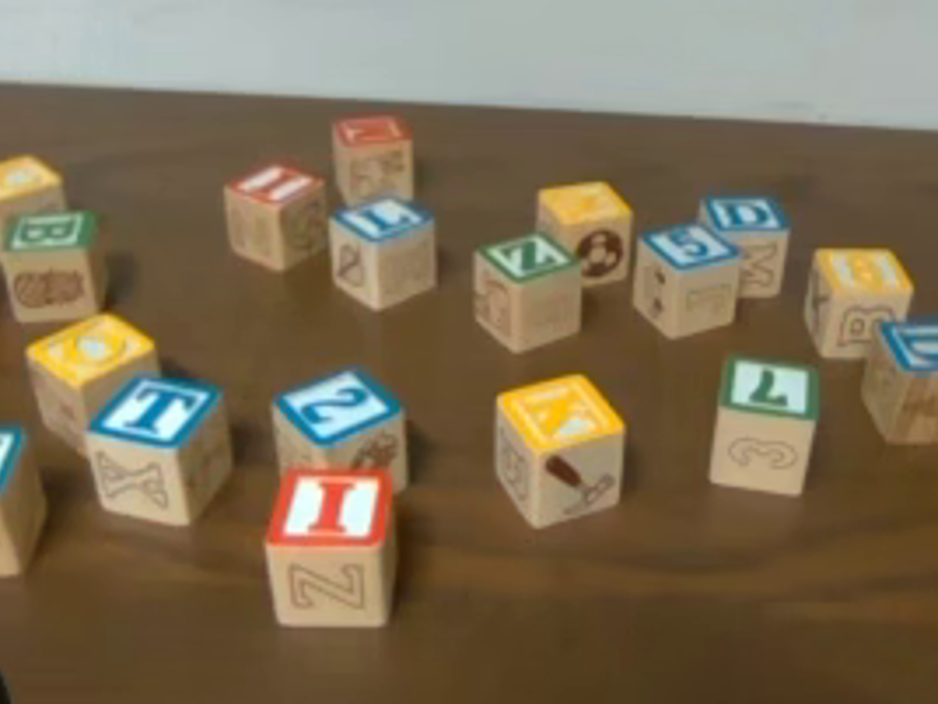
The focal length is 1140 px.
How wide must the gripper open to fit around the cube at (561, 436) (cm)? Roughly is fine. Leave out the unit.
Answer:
4
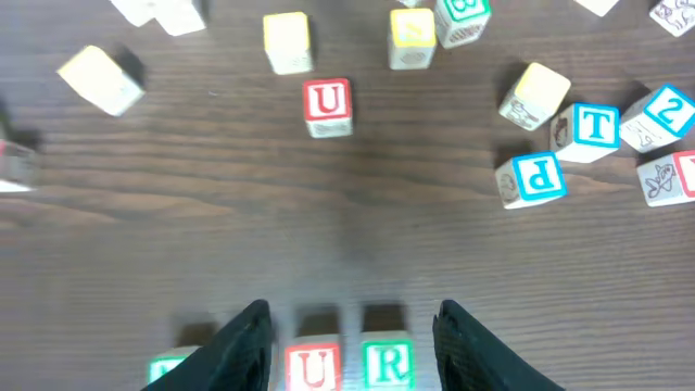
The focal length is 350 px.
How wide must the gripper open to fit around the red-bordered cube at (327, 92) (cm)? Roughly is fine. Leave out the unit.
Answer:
3
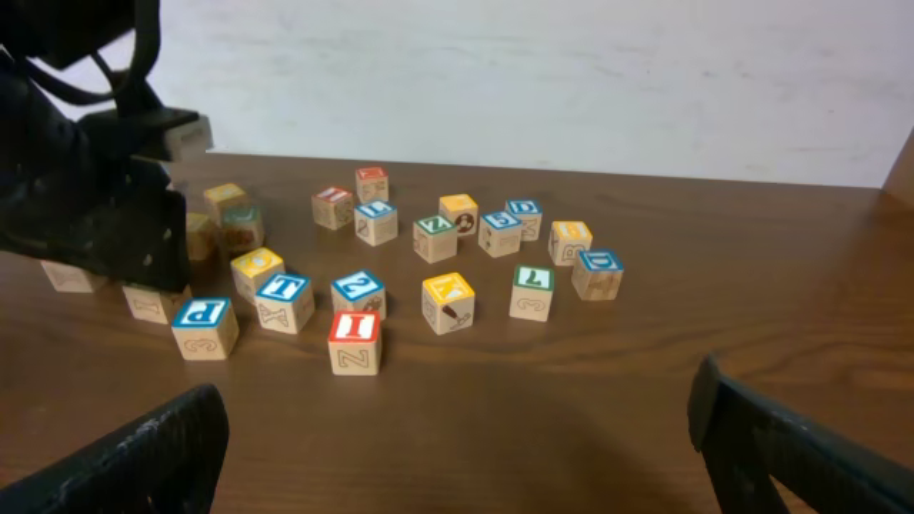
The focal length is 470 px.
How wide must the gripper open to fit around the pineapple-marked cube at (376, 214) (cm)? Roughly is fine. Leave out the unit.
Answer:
4
